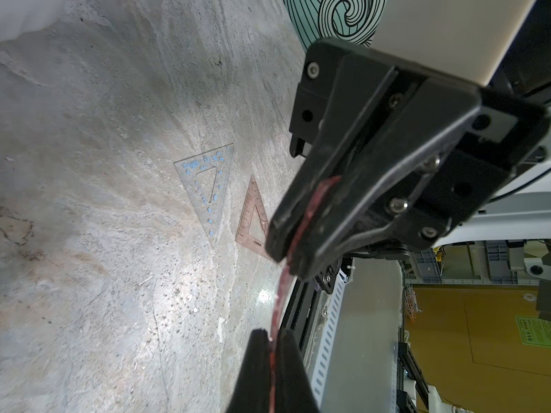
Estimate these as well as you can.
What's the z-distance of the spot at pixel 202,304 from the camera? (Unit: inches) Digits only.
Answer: 8.5
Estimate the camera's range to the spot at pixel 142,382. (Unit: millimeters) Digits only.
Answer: 168
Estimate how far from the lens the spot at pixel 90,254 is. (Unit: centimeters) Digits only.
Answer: 15.7
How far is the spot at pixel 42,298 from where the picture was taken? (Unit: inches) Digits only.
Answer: 5.3
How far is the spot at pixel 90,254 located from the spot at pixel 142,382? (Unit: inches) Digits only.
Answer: 3.8
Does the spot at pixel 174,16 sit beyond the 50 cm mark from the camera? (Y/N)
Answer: N
